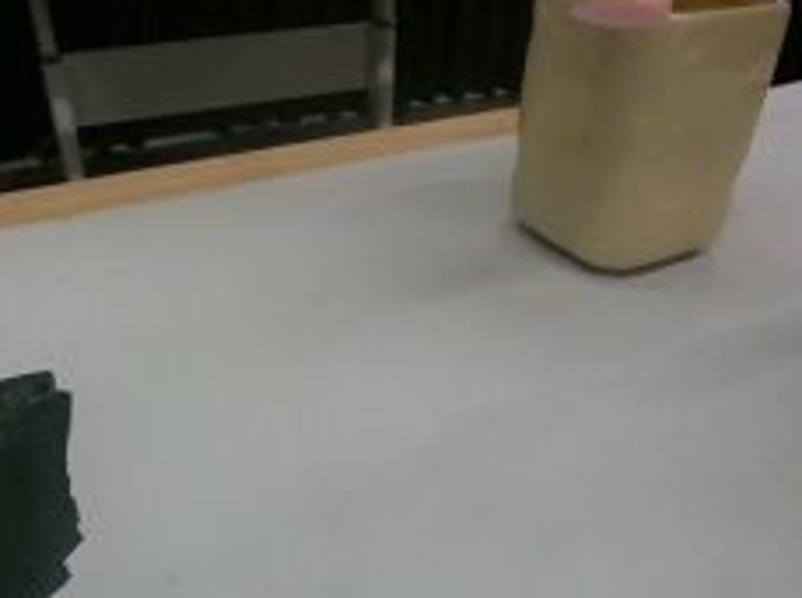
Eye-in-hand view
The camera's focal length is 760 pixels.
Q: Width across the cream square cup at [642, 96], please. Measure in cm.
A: 9.9 centimetres
